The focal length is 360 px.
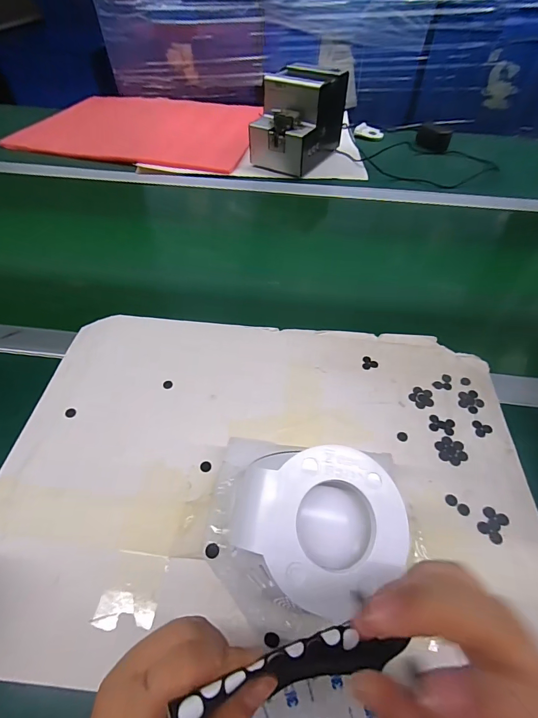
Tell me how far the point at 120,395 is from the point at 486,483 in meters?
0.378

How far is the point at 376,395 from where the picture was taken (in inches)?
15.45

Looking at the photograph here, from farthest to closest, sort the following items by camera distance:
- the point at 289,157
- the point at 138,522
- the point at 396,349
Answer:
the point at 289,157, the point at 396,349, the point at 138,522

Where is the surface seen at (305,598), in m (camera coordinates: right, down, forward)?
(0.019, 0.122, 0.180)

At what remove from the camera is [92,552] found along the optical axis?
295 mm

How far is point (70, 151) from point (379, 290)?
112.5 cm

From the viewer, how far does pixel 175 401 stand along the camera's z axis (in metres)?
0.388

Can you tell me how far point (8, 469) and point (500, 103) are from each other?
1.302 m

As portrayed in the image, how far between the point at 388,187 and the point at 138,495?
2.362ft

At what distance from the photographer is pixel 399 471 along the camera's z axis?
0.338 meters

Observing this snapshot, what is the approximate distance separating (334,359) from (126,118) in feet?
2.976

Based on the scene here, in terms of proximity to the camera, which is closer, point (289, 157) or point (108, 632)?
point (108, 632)

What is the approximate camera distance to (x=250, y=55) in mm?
946

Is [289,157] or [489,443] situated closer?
[489,443]

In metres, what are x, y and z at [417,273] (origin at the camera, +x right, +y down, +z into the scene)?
(0.567, -0.326, 1.359)

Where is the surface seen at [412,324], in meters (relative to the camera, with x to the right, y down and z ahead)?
(0.574, -0.139, 1.420)

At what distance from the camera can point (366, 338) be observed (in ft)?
1.435

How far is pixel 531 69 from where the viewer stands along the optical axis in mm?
897

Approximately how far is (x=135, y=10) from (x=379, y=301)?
115.9cm

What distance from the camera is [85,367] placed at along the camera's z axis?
0.410m

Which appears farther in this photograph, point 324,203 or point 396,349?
point 324,203

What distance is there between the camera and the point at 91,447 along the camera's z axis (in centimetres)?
35.2

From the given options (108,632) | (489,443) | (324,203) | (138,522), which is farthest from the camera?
(324,203)
